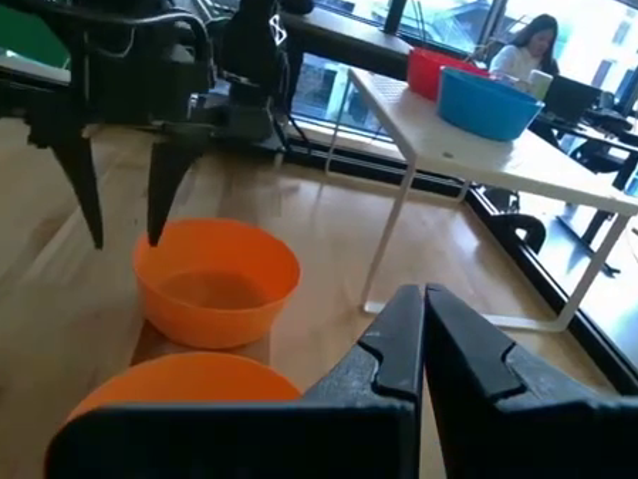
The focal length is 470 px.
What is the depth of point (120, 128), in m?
0.594
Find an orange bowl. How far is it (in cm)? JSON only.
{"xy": [220, 272], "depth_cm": 39.6}
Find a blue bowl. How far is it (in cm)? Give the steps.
Location: (492, 110)
Endpoints: (439, 92), (530, 123)
Size in the image = √((530 - 439)² + (123 - 92)²) = 96 px
True size ≈ 9.9 cm
Distance from the camera = focal length × true size / size in the image = 470 × 9.9 / 96 = 48.5 cm
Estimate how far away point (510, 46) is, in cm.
302.8
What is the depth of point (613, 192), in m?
0.433
